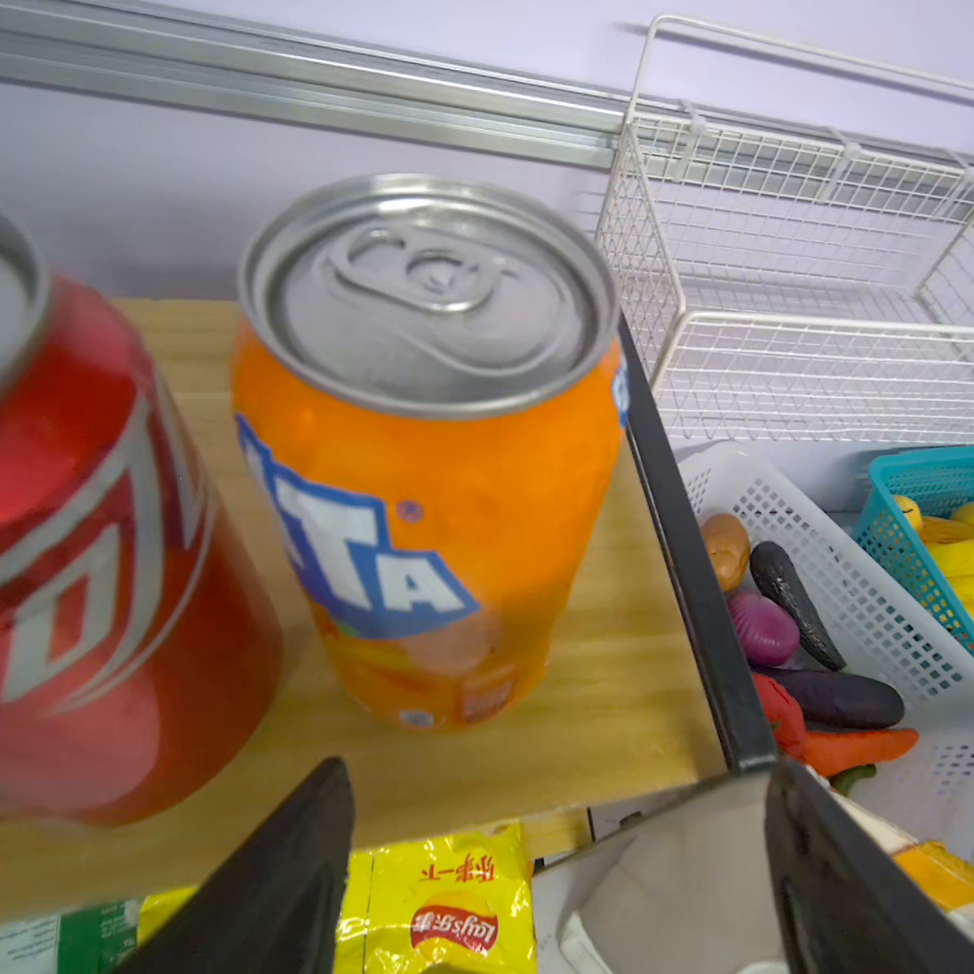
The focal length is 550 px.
To push the green packet at 84,941 toward the yellow crisp packet at 446,915, which side of the green packet at 84,941 does my hand go on, left or right, from the camera's view?
left
Would pushing the green packet at 84,941 toward the orange soda can at 430,383 send it rightward in this image?
yes
If the camera faces along -z, as in OpenGL, which would have the larger z coordinate, the orange soda can at 430,383 or the green packet at 84,941?
the orange soda can
By the rule that equal-sized things look smaller with distance, which of two equal-sized objects at these positions would seem largest, the yellow crisp packet at 446,915 or the orange soda can at 430,383?
the orange soda can
